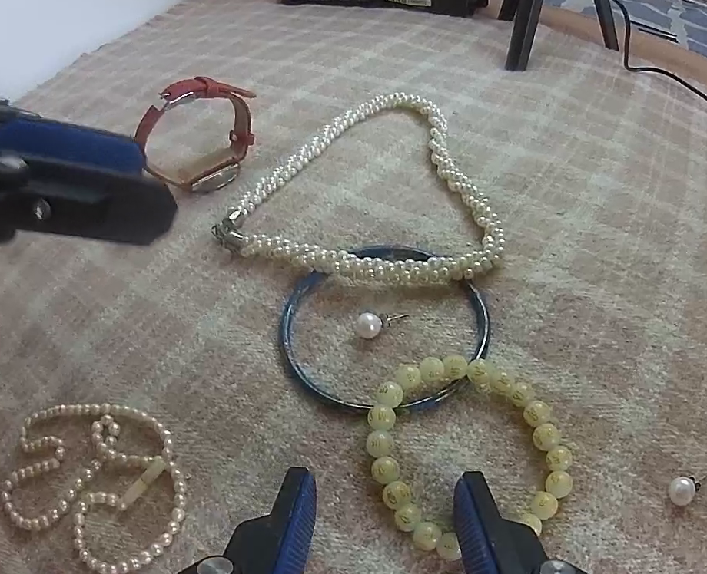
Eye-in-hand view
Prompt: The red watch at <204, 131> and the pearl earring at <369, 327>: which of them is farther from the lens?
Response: My answer is the red watch.

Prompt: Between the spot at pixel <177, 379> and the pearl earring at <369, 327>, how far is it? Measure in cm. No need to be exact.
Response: They're about 7 cm apart.

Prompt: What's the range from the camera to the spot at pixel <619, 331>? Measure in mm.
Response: Looks like 147 mm.

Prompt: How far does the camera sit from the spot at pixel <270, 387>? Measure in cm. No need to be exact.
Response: Maybe 15 cm.

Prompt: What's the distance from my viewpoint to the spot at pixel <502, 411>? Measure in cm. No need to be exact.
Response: I'd say 13 cm.

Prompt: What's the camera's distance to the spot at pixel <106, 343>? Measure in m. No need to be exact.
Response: Depth: 0.17 m.

